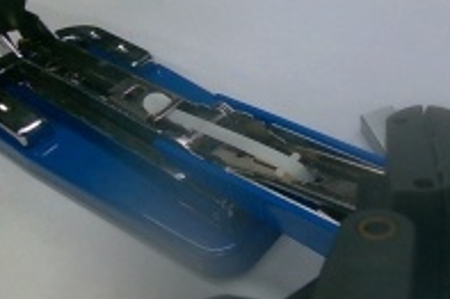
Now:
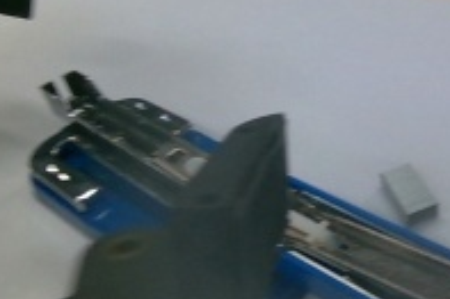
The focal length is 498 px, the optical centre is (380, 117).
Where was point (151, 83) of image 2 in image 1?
[107, 11]
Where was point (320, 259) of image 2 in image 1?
[292, 192]
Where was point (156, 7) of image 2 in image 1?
out of view
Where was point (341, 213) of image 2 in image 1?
[317, 147]
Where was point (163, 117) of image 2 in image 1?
[120, 47]
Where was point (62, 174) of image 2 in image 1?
[0, 105]
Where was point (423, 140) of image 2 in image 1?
[404, 82]
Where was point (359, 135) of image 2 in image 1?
[336, 74]
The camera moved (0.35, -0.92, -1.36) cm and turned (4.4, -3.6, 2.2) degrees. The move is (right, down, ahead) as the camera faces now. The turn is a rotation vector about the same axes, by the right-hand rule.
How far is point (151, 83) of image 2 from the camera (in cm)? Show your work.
Match in image 1: (107, 11)
Lens distortion: small
Corrected for the turn = (107, 11) rotated by (-4.4, 3.6, -2.2) degrees = (146, 63)
Shift in y = 63 - 83 = -20 px
Pixels from centre = 63 - 117 = -54 px
Depth = (focal length * move down - pixels from centre * move ahead) / shift = (498 * (-0.92) - (-54) * (-1.36)) / (-20) = (-458.16 - 73.44) / (-20) = -531.6 / (-20) = 26.6 cm
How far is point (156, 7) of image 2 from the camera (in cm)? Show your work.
Match in image 1: out of view, so can't triangulate
Depth by eye: about 33.6 cm
